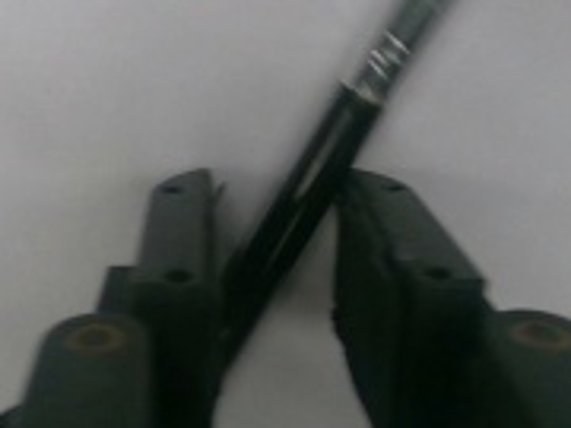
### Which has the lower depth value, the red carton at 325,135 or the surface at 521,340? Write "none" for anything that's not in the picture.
none

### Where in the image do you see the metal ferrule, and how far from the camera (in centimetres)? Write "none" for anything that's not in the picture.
407,30, 10.2 cm

